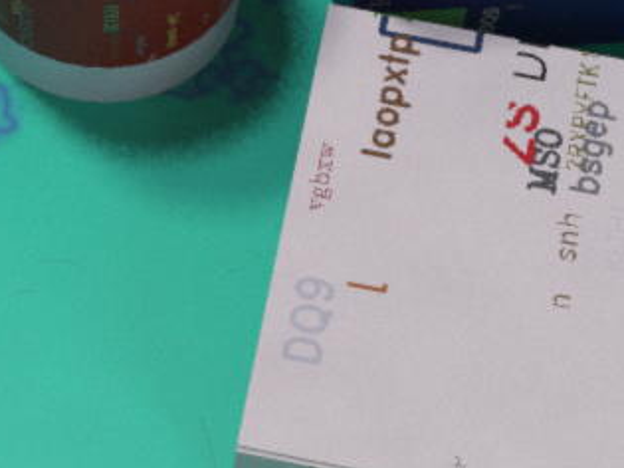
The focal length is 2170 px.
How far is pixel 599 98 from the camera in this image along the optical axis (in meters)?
0.507

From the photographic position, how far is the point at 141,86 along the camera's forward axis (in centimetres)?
52.7

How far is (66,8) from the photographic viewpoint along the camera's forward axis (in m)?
0.498

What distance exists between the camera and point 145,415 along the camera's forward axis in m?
0.490

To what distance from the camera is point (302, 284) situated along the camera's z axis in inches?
18.72

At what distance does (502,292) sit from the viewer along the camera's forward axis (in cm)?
47.9

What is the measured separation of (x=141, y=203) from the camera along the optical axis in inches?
20.36

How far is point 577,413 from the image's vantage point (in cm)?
46.6
